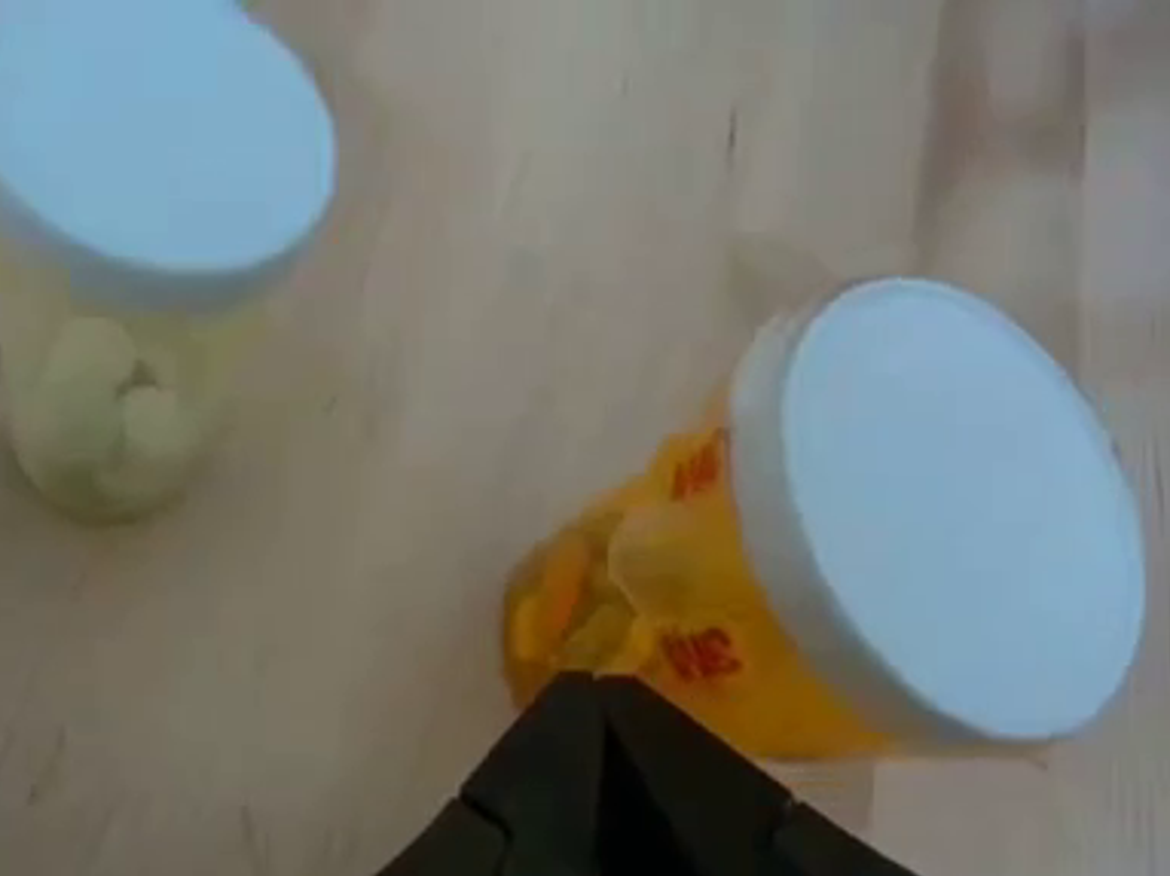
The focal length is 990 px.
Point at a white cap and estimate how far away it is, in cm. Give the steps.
Location: (942, 523)
Opposite edges: (836, 299), (1039, 740)
Apparent span = sqrt((1039 - 836)^2 + (740 - 299)^2) = 485 px
Real span: about 4.3 cm
Depth = focal length * real span / apparent span = 990 * 4.3 / 485 = 8.8 cm
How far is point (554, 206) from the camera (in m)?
0.168
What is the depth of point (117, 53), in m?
0.072
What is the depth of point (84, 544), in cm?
12.1
